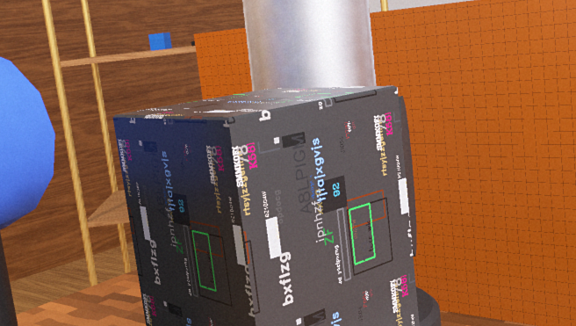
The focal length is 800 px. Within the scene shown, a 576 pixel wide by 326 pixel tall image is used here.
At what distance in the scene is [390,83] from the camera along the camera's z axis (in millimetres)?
742

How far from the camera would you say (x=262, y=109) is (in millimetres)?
250

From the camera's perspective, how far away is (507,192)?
2.248ft

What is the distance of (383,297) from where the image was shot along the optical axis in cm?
28.3

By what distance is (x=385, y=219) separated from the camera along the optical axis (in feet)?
0.923

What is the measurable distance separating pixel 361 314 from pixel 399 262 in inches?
0.98

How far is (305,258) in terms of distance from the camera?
0.259 metres

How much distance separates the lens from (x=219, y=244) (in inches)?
10.07

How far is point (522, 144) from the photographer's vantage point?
667mm

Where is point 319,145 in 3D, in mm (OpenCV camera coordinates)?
(10, -6, 260)

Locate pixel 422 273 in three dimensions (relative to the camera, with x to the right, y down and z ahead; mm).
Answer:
(130, 106, 761)

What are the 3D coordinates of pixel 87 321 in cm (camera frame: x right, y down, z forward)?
(-17.2, 13.6, 69.1)

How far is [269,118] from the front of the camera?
247mm
